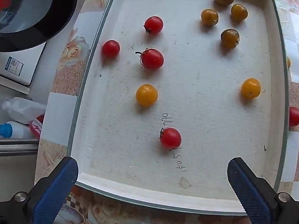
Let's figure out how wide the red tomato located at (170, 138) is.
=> 0.021 m
